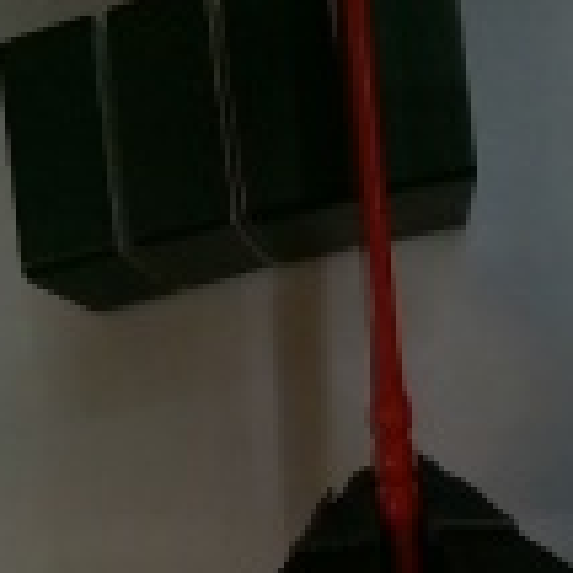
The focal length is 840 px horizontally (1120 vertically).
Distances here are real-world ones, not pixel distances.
What is the Euclidean distance between pixel (x=473, y=522) and pixel (x=323, y=206)?
Answer:
6.5 cm
Find out if pixel (x=473, y=522) is farther than 20 cm from the camera
True or false?
Answer:
False
the depth at pixel (x=468, y=452)?
Answer:
18.8 cm
From the camera's viewpoint, is pixel (x=570, y=318) closer in than pixel (x=323, y=206)? True or false?
Answer:
False
the depth at pixel (x=452, y=297)?
Answer:
19.4 cm
From the viewpoint of this shot, is pixel (x=168, y=34) under 8 cm away? True or false?
Answer:
False
need distance pixel (x=570, y=318) to pixel (x=61, y=238)
Answer:
11.1 cm
